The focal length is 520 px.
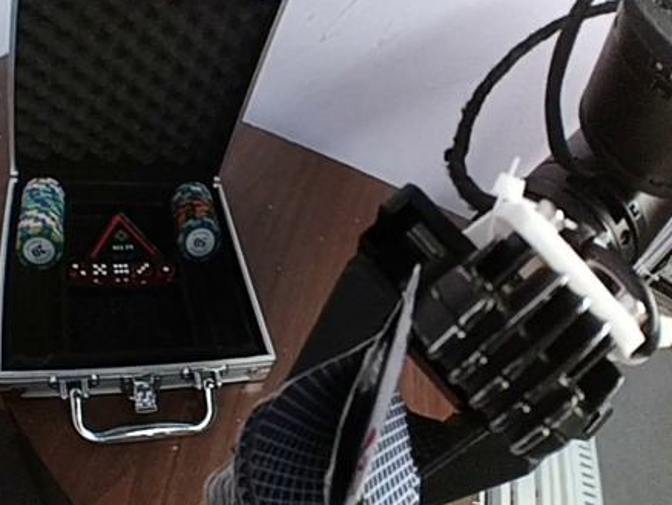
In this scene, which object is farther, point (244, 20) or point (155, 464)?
point (244, 20)

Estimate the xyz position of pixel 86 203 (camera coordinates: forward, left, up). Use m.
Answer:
(0.433, 0.227, 0.046)

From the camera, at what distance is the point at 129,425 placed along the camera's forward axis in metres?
0.318

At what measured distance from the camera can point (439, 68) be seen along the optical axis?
0.636 meters

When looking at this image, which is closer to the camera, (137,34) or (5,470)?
(5,470)

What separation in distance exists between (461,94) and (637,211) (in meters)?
0.525

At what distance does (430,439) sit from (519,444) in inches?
3.26

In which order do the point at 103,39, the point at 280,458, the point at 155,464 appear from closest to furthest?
the point at 280,458 < the point at 155,464 < the point at 103,39

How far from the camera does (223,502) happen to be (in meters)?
0.111

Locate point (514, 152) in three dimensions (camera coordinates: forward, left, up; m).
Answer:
(0.684, -0.249, 0.140)

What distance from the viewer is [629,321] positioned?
0.083m

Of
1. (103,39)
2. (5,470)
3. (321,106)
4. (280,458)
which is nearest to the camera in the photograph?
(280,458)

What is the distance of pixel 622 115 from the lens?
13.7cm

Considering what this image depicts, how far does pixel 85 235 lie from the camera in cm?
41.7

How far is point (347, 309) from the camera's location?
0.500ft

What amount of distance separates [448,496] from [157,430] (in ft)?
0.807

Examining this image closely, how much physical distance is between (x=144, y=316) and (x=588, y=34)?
609 millimetres

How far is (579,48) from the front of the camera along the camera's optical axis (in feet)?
1.931

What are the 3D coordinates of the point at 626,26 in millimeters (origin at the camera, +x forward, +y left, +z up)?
(119, -80, 63)

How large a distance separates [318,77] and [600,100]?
57.1 centimetres

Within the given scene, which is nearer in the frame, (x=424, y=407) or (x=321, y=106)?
(x=424, y=407)

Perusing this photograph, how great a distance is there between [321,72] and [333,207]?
203 millimetres

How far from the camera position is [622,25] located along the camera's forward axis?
0.122m
